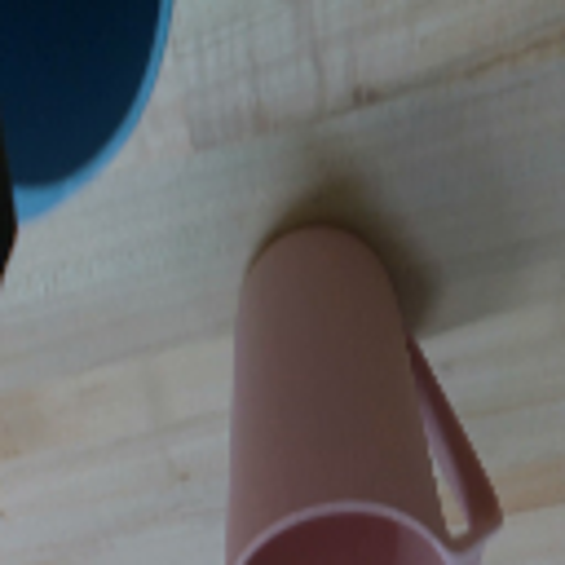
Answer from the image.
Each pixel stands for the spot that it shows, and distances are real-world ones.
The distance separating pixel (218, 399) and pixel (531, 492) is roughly 7.3 inches.
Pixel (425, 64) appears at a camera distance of 7.8 inches.
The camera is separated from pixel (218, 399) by 10.4 inches.
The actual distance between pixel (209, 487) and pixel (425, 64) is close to 7.7 inches.
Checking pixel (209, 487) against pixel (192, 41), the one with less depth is pixel (192, 41).
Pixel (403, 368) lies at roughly 7.6 inches from the camera.
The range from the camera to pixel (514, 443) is 11.5 inches.
